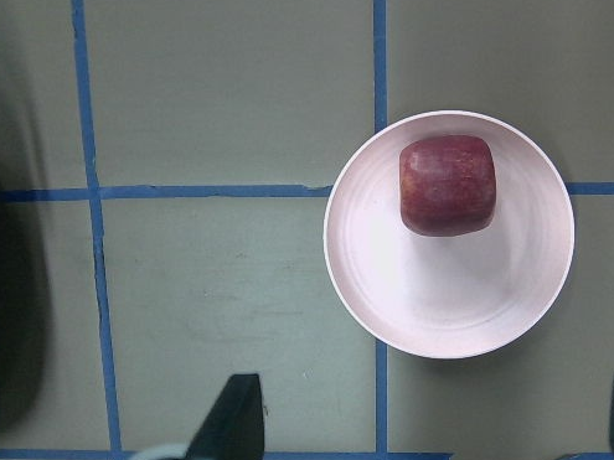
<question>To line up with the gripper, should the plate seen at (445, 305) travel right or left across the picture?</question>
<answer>left</answer>
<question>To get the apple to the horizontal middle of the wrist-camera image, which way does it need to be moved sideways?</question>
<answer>left</answer>
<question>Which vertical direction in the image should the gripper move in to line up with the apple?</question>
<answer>up</answer>
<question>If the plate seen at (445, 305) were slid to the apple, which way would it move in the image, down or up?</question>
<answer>up</answer>
